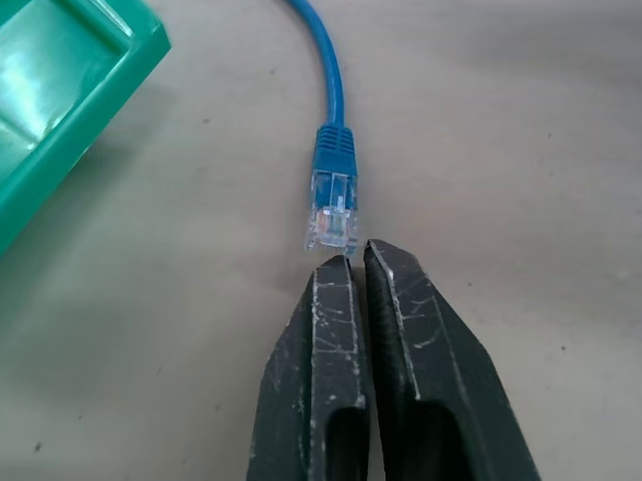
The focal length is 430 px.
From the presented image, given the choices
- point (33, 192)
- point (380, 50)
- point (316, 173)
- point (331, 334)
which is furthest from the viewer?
point (380, 50)

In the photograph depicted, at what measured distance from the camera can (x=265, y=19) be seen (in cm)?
15.8

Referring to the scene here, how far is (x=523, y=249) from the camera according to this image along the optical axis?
0.349 feet

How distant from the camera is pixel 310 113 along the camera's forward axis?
0.430ft

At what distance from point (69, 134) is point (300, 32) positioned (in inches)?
3.57

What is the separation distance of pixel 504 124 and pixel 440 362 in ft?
0.302

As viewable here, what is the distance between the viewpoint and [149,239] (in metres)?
0.109

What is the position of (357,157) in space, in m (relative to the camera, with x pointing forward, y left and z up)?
(0.121, -0.010, 0.023)

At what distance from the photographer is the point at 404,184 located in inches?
4.56

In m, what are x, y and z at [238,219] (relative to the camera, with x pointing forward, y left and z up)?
(0.112, 0.021, 0.005)

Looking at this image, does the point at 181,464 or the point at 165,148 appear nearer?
the point at 181,464

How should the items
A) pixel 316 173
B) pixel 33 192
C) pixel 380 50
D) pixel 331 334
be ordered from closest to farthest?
pixel 331 334
pixel 33 192
pixel 316 173
pixel 380 50

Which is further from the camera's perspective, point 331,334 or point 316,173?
point 316,173

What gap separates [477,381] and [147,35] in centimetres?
10.8

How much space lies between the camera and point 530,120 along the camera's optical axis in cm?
12.8

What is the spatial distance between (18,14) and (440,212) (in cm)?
10.9

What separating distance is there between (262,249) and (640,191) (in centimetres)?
10.1

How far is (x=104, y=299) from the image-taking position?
101mm

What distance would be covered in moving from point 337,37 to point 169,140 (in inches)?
2.72

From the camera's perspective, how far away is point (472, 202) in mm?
114

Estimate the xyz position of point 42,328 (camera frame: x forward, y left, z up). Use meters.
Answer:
(0.097, 0.064, -0.020)

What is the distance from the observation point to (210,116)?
13.2 cm

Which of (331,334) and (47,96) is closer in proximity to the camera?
(331,334)
